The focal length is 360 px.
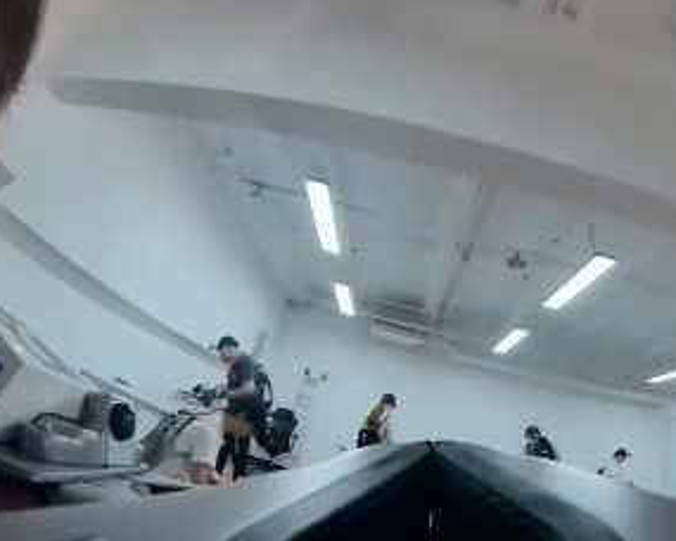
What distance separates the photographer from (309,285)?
5960mm

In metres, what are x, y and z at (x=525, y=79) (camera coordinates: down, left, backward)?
(-0.820, -0.742, -1.250)

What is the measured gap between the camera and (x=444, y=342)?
18.066 feet

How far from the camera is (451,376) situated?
17.404 ft

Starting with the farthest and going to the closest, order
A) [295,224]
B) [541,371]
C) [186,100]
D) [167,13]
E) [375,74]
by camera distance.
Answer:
[541,371]
[295,224]
[167,13]
[186,100]
[375,74]

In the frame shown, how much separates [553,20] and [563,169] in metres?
1.066

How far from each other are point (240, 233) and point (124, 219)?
6.067 ft

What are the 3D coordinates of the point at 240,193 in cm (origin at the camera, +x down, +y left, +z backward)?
(-88.7, 114.9, -425.4)

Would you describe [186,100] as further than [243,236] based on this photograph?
No

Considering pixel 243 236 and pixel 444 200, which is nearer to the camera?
pixel 444 200

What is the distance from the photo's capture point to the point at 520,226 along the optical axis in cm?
336.4

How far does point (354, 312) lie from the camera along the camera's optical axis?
18.477 feet

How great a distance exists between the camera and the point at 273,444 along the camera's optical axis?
5.273 meters

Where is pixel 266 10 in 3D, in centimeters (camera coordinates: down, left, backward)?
(-125.6, 41.2, -158.8)

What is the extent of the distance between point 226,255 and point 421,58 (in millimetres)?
3776

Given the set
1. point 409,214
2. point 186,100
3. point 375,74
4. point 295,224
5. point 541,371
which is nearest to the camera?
point 375,74

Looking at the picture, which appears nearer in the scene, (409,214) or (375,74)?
(375,74)

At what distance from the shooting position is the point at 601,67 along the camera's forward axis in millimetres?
1261

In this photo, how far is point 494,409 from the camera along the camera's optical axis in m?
4.952

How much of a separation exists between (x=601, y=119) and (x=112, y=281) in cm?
367.8

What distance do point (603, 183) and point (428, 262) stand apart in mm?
3311

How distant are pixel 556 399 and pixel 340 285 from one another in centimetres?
385.4

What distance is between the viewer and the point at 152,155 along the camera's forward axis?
3.148m
